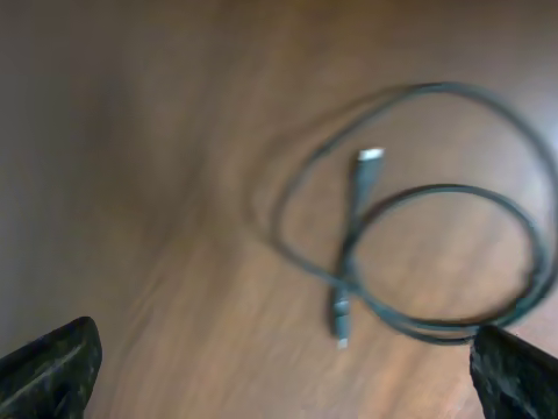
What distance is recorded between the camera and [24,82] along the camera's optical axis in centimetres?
38.2

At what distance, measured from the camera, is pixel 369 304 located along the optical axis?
1.037 feet

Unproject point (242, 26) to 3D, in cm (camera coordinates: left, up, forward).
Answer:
(3.0, 15.0, 30.8)

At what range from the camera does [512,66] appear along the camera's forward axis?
0.26 metres

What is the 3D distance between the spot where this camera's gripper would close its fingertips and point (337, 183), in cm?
22.3

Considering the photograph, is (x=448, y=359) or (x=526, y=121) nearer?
(x=526, y=121)

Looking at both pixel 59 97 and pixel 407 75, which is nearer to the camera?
pixel 407 75

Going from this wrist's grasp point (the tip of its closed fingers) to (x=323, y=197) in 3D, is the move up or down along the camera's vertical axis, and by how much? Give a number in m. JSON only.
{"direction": "up", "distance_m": 0.044}

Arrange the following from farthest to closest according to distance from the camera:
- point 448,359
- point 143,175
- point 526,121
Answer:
1. point 143,175
2. point 448,359
3. point 526,121

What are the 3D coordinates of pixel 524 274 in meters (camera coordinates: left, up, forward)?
(-0.186, -0.049, 0.278)

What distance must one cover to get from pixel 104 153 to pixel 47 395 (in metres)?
0.33

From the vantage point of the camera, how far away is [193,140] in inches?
13.29

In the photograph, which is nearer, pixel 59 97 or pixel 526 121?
pixel 526 121

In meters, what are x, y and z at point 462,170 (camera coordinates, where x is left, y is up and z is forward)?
(-0.138, 0.029, 0.278)

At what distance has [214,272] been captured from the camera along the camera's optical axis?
35.4 cm

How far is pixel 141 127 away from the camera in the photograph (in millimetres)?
351

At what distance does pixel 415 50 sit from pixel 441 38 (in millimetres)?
19

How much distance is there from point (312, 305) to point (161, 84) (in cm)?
23.7

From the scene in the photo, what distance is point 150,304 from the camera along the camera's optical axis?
38.1 cm

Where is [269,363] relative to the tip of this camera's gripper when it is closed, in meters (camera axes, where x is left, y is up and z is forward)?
(0.012, -0.110, 0.258)

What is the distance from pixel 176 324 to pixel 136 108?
0.21 m

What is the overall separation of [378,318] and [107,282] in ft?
0.89

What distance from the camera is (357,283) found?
31.6cm

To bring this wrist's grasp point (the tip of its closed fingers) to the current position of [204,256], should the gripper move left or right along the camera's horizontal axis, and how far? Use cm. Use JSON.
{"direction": "left", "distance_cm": 7.2}

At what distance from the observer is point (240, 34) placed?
1.016ft

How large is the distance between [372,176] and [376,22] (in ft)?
0.38

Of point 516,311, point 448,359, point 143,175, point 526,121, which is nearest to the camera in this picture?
point 526,121
